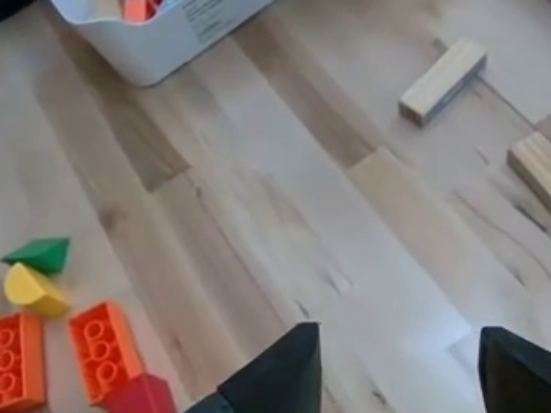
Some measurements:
1. Suppose a haze effect is added that grows stronger toward the bottom of the picture; which of the red block located at column 138, row 405 or the yellow block located at column 33, row 292 looks hazier?
The red block.
2. To move the yellow block located at column 33, row 292 onto the spot of the red block located at column 138, row 405 by the shortest path, which way does it go in the image, right or left?
Right.
3. If the red block located at column 138, row 405 were pushed to the right in the image, would it end up nearer the photo's centre?
Yes.
